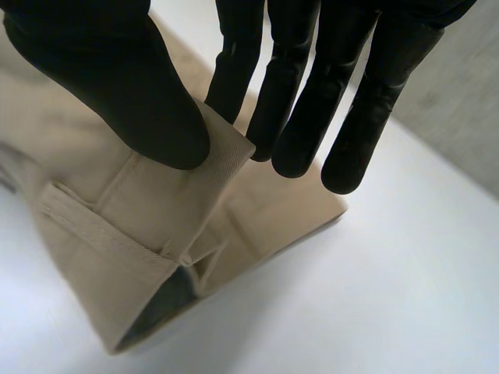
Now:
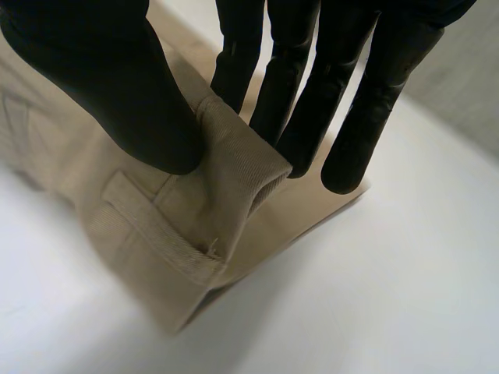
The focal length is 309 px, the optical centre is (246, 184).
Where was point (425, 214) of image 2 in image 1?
[406, 240]
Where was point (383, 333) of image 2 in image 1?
[354, 362]
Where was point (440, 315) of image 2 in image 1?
[416, 345]
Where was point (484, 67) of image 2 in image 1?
[471, 97]
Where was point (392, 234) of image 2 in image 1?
[371, 259]
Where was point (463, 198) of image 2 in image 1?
[447, 224]
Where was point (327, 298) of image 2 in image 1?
[298, 323]
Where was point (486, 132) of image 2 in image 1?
[472, 159]
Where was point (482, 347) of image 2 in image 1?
out of view
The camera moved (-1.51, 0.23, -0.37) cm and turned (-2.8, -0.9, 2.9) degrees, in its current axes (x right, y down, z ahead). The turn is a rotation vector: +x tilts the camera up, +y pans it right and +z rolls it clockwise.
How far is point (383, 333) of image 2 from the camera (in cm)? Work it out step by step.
Same point in image 1: (354, 362)
Lens distortion: small
Without the rotation = (354, 362) rotated by (2.8, 0.9, -2.9) degrees = (365, 338)
Parallax in x = 365 − 383 = -18 px
Pixels from centre = 365 − 246 = 119 px
Depth = (focal length × move right − pixels from centre × move ahead) ÷ parallax = (309 × (-1.51) − 119 × (-0.37)) ÷ (-18) = (-466.59 − (-44.03)) ÷ (-18) = -422.56 ÷ (-18) = 23.5 cm
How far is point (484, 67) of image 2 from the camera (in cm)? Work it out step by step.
Same point in image 1: (471, 97)
Lens distortion: small
Without the rotation = (471, 97) rotated by (2.8, 0.9, -2.9) degrees = (477, 68)
Parallax in x = 477 − 484 = -7 px, too small to triangulate
Depth ≈ 56.1 cm
